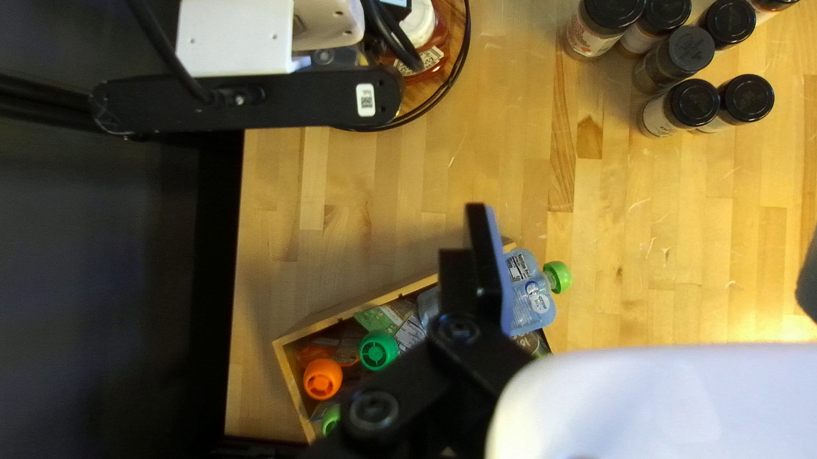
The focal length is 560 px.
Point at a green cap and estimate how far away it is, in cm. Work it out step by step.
Location: (379, 346)
Endpoints: (362, 363), (391, 336)
Size in the image = √((391 - 362)² + (363 - 336)²) = 40 px
True size ≈ 3.5 cm
Distance = focal length × true size / size in the image = 560 × 3.5 / 40 = 49.0 cm
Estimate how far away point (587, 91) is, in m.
0.630
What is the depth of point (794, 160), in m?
0.608
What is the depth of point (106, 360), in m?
0.672
